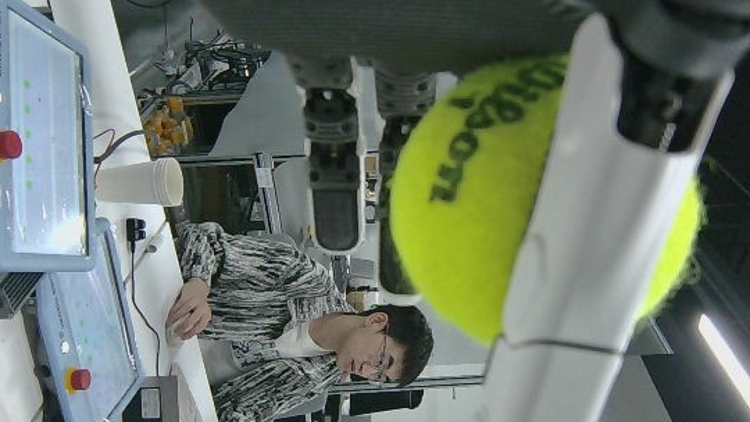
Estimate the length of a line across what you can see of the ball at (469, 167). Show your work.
True size ≈ 4.8 cm
Edges: (432, 307), (498, 64)
Size in the image = √((498 − 432)² + (307 − 64)²) = 252 px
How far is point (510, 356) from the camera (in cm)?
10.2
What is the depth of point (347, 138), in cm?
18.8
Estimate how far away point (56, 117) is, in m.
0.767
